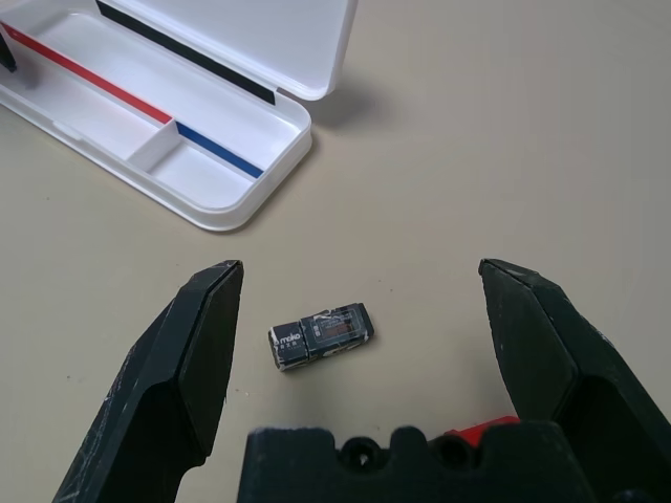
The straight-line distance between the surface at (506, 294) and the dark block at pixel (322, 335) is 8.8 cm.
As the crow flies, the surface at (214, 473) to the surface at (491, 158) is 21.7 cm.
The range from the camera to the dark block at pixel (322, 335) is 17.4 cm.
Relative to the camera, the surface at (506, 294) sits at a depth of 10.6 cm.
